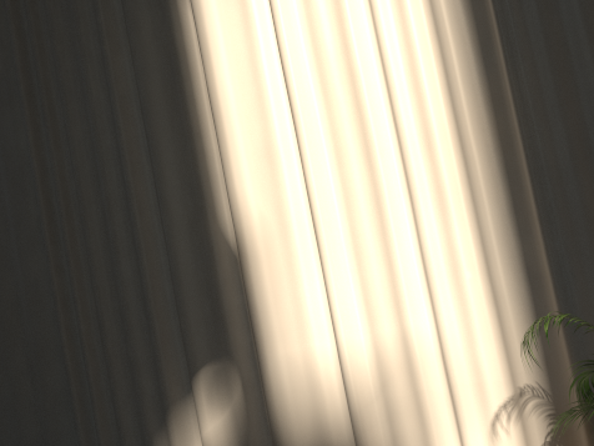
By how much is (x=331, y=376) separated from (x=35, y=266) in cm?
250

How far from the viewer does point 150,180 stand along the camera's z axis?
7737 mm

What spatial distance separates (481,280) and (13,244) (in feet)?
11.8

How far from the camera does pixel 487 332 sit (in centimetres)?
657

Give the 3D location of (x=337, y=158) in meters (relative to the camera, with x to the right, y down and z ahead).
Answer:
(0.25, -0.41, 7.07)

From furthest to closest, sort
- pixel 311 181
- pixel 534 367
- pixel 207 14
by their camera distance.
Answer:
pixel 207 14 → pixel 311 181 → pixel 534 367

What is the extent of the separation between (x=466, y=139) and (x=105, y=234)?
271 cm

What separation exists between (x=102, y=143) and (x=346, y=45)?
1.94 metres

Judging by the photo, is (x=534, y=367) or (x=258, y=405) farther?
(x=258, y=405)

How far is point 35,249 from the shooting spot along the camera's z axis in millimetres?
8078

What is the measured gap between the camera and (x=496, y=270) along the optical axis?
651 cm

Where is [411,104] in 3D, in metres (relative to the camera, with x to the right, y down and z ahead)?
(0.70, -0.72, 6.85)

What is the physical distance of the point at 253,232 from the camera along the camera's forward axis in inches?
286

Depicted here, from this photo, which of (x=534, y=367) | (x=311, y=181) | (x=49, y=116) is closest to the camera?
(x=534, y=367)

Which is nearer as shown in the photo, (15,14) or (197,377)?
(197,377)

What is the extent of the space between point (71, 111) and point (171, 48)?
0.94 metres

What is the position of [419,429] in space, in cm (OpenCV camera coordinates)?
(75, 127, 671)

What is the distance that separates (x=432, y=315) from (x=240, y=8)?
2424mm

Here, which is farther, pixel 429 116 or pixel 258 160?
pixel 258 160

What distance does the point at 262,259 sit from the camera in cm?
723

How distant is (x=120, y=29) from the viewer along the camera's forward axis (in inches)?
311

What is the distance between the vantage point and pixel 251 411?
7218mm

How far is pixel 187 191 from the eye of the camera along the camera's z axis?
24.7 feet
